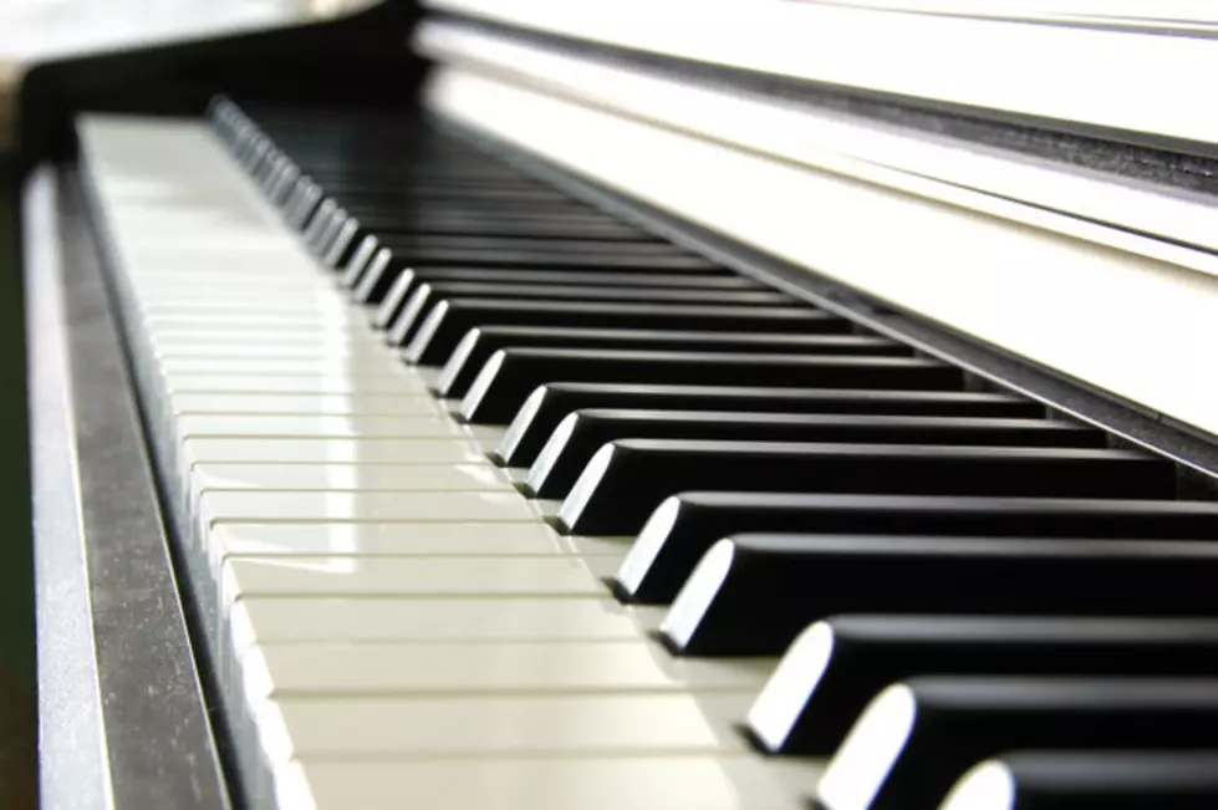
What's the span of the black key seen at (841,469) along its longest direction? 8.8 centimeters
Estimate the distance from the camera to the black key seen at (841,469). 39.8 centimeters
